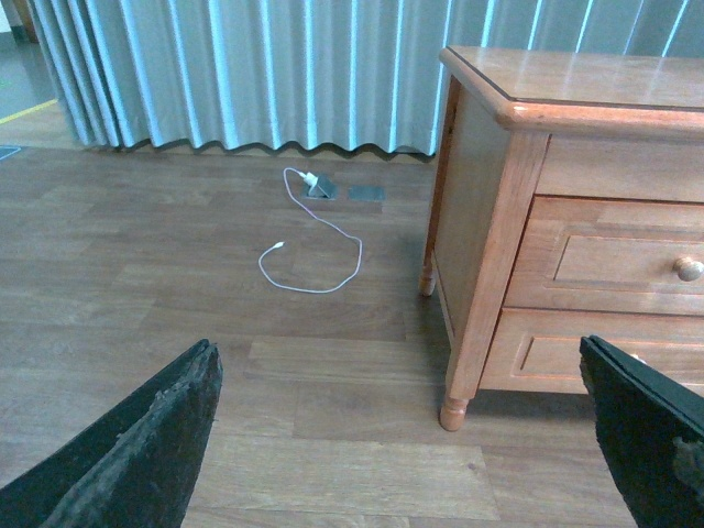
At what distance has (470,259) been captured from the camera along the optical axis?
562 millimetres

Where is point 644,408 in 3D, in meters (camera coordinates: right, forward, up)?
(0.053, 0.079, -0.025)

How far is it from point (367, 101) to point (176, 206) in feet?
2.628

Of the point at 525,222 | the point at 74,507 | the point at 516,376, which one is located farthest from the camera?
the point at 516,376

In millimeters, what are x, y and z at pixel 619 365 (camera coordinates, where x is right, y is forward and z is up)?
(53, 85, -19)

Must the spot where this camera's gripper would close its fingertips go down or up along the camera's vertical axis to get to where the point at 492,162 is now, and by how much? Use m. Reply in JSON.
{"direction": "up", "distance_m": 0.135}

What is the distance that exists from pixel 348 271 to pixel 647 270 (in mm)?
669

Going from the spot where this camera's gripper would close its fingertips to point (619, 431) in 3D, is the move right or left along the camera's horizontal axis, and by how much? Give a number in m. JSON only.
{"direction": "right", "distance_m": 0.042}

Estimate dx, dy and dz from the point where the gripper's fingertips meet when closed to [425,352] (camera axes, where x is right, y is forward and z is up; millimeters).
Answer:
(132, 746, -140)

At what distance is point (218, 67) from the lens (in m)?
1.534

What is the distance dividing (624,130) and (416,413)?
1.675 ft

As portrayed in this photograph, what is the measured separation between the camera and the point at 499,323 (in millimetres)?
550

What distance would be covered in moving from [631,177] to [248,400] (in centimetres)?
63.2

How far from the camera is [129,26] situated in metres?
1.461

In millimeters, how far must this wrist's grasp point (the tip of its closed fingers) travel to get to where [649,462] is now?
52

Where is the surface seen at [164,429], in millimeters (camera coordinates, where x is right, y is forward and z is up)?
(-32, 74, -27)

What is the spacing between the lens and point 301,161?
1.708 metres

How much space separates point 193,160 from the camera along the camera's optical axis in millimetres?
1686

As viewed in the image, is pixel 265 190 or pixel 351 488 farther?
pixel 265 190

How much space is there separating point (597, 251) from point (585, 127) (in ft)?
0.514

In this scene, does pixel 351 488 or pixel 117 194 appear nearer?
pixel 351 488

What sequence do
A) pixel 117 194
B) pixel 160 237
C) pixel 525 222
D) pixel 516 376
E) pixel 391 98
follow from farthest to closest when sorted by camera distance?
pixel 391 98, pixel 117 194, pixel 160 237, pixel 516 376, pixel 525 222

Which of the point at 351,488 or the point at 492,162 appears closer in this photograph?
the point at 492,162

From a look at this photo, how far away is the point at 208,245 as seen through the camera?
1.153 meters

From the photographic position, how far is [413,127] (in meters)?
1.714

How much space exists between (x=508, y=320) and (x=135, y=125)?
1.668 meters

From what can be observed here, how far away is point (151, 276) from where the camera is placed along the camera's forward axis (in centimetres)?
103.4
